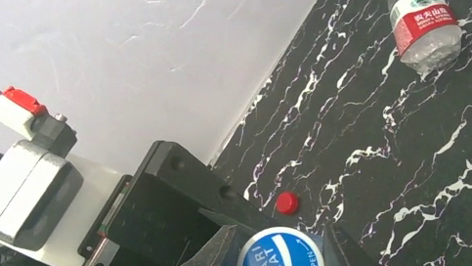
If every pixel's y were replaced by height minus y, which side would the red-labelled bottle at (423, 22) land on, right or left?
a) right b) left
a)
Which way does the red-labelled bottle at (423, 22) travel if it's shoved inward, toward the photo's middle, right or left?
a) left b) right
a)
